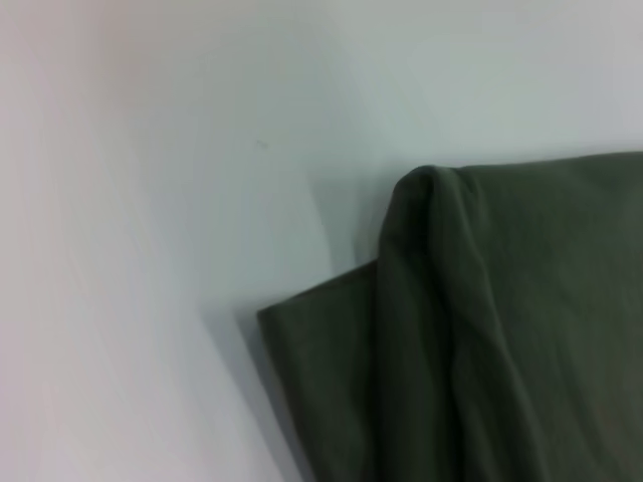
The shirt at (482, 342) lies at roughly 22.9 cm from the camera.
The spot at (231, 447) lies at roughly 18.7 cm from the camera.
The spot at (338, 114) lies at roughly 25.9 cm from the camera.
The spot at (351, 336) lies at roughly 21.5 cm from the camera.
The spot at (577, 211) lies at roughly 29.2 cm from the camera.
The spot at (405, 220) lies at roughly 23.9 cm from the camera.
